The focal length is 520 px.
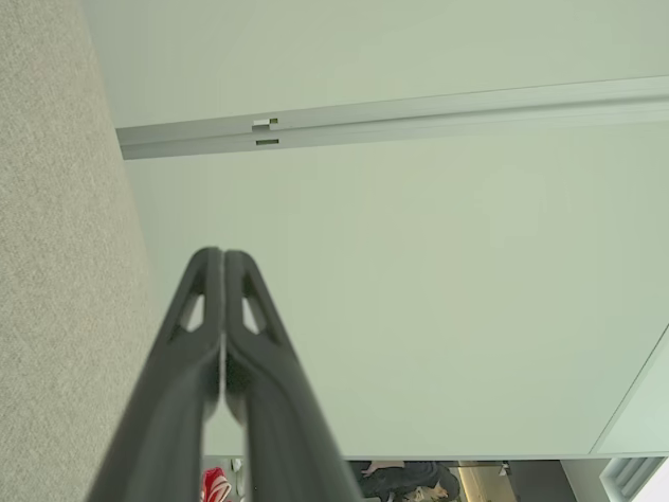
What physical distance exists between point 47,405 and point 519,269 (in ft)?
2.755

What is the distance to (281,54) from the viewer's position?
2.163 ft

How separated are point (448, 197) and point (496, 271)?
0.597 ft

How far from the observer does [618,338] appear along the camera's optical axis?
3.507 ft

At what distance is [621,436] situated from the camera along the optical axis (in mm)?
1271

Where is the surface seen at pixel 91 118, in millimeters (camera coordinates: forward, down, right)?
(282, -80, -142)

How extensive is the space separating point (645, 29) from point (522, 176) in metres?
0.226

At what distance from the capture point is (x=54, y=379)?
8.95 inches

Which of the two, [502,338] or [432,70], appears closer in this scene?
[432,70]

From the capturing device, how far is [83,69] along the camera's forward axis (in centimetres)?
27.3

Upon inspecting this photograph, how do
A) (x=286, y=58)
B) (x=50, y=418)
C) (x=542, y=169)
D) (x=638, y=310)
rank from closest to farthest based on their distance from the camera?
(x=50, y=418)
(x=286, y=58)
(x=542, y=169)
(x=638, y=310)

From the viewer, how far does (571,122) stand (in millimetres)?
784

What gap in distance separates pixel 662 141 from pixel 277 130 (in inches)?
20.72

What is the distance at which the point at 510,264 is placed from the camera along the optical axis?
3.059 ft

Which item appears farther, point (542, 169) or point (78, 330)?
point (542, 169)

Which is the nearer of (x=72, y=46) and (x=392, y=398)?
(x=72, y=46)

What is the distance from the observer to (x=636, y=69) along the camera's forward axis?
752 millimetres

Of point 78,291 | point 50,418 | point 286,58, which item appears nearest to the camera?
point 50,418

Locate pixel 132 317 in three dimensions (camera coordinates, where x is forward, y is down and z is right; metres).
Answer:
(0.342, 0.047, -0.139)

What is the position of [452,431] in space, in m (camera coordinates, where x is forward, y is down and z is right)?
(1.226, 0.394, 0.248)

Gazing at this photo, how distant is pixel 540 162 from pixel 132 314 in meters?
0.660

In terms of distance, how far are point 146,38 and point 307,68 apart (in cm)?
21.2

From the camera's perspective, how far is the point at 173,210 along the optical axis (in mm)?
793
